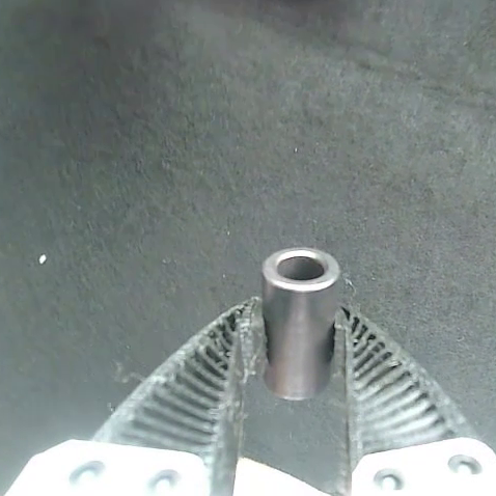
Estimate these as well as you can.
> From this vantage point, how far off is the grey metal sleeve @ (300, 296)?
11 centimeters
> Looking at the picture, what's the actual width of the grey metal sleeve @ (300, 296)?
2 centimeters
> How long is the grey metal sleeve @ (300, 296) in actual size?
4 centimeters
